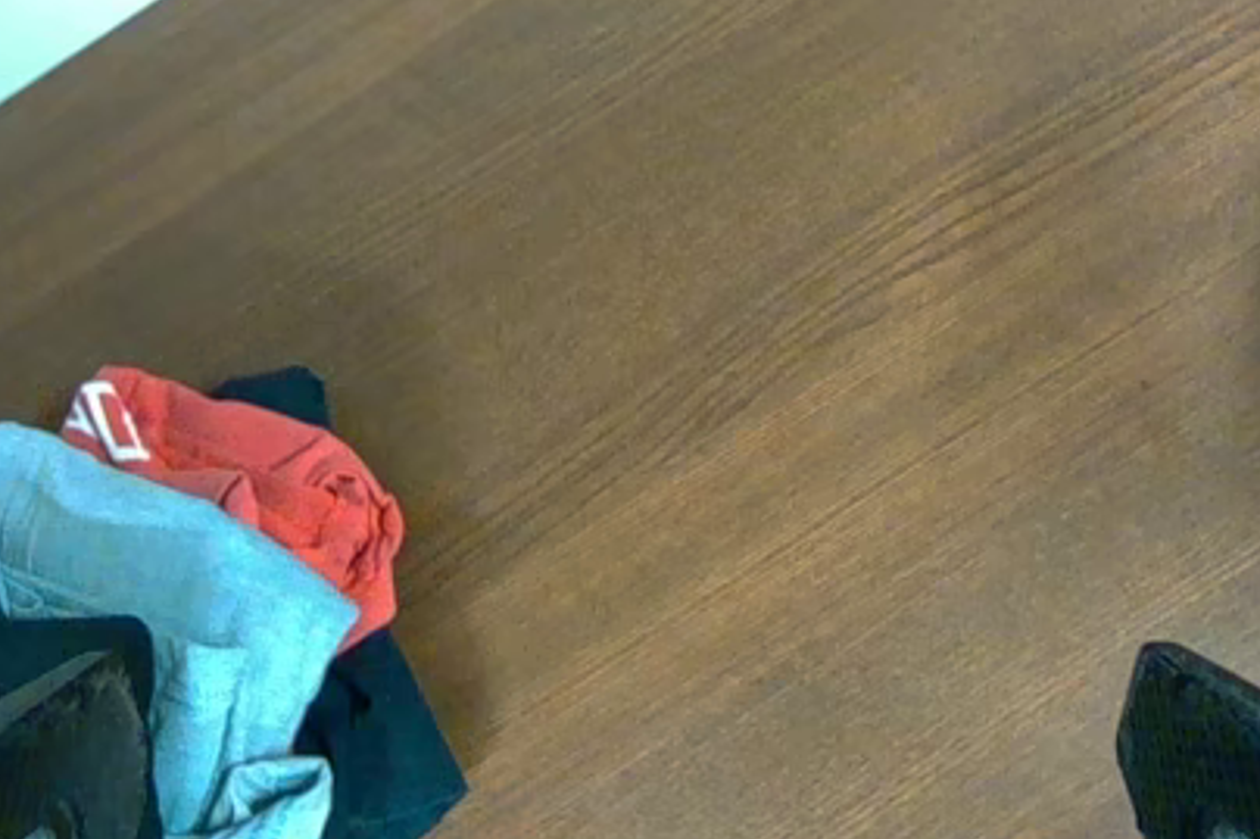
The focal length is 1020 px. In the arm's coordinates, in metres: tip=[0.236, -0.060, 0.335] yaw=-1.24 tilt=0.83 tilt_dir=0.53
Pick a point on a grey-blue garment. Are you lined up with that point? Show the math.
Grey-blue garment: at (98, 544)
Going straight down, the gripper lands at: (812, 717)
Offset right in the image ≈ -0.241 m
Offset up in the image ≈ 0.056 m
Image right, in the arm's axes = (cos(yaw), sin(yaw)) = (cos(-1.24), sin(-1.24)) = (0.325, -0.946)
Image up, in the arm's axes = (-sin(yaw), cos(yaw)) = (0.946, 0.325)
Move = offset right · image right + offset up · image up = -0.241 · (0.325, -0.946) + 0.056 · (0.946, 0.325) = (-0.025, 0.246) m
Goal = tip + move = (0.236, -0.060) + (-0.025, 0.246) = (0.211, 0.186) m
Length of the move = √((-0.025)² + 0.246²) = 0.247 m
Lined up (within 0.02 m)? 0.247 ≥ 0.02, so no
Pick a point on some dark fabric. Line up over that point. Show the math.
Dark fabric: at (369, 731)
Going straight down, the gripper lands at: (812, 717)
Offset right in the image ≈ -0.168 m
Offset up in the image ≈ -0.006 m
Image right, in the arm's axes = (cos(yaw), sin(yaw)) = (cos(-1.24), sin(-1.24)) = (0.325, -0.946)
Image up, in the arm's axes = (-sin(yaw), cos(yaw)) = (0.946, 0.325)
Move = offset right · image right + offset up · image up = -0.168 · (0.325, -0.946) + (-0.006) · (0.946, 0.325) = (-0.060, 0.157) m
Goal = tip + move = (0.236, -0.060) + (-0.060, 0.157) = (0.176, 0.097) m
Length of the move = √((-0.060)² + 0.157²) = 0.168 m
Lined up to begin with (within 0.02 m)? 0.168 ≥ 0.02, so no
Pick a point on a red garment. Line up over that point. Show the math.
Red garment: at (222, 450)
Going straight down, the gripper lands at: (812, 717)
Offset right in the image ≈ -0.244 m
Offset up in the image ≈ 0.107 m
Image right, in the arm's axes = (cos(yaw), sin(yaw)) = (cos(-1.24), sin(-1.24)) = (0.325, -0.946)
Image up, in the arm's axes = (-sin(yaw), cos(yaw)) = (0.946, 0.325)
Move = offset right · image right + offset up · image up = -0.244 · (0.325, -0.946) + 0.107 · (0.946, 0.325) = (0.022, 0.266) m
Goal = tip + move = (0.236, -0.060) + (0.022, 0.266) = (0.258, 0.206) m
Length of the move = √(0.022² + 0.266²) = 0.267 m
Lined up to begin with (within 0.02 m)? 0.267 ≥ 0.02, so no
